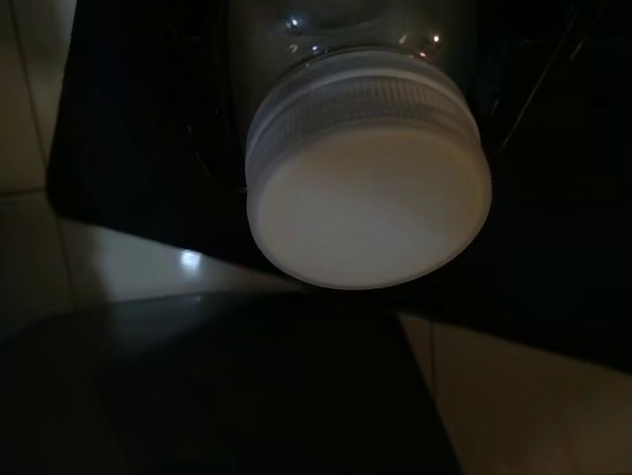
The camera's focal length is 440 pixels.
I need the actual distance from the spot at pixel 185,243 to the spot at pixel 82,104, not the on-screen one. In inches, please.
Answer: Approximately 8.4 inches.
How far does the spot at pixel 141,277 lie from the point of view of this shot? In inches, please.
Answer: Its depth is about 22.8 inches.
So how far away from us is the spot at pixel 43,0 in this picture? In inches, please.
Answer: That's 20.2 inches.
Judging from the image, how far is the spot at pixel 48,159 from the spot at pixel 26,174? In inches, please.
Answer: Best guess: 1.5 inches.
